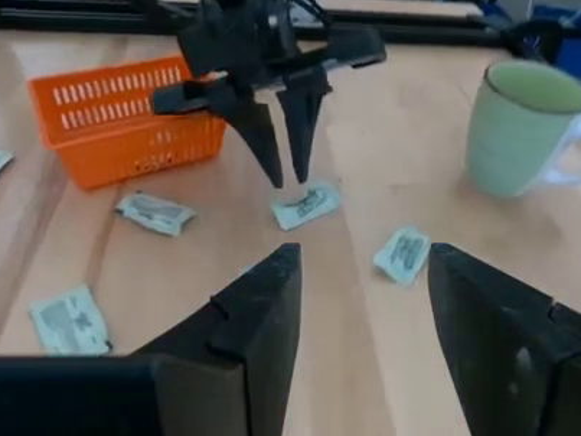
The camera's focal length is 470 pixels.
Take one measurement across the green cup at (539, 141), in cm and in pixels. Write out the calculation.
Physical size ≈ 10.7 cm
Edge pixels: (539, 64), (539, 184)
Size in pixels = 184 - 64 = 120 px
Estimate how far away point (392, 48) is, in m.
0.663
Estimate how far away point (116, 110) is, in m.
0.439
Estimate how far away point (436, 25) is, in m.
0.702
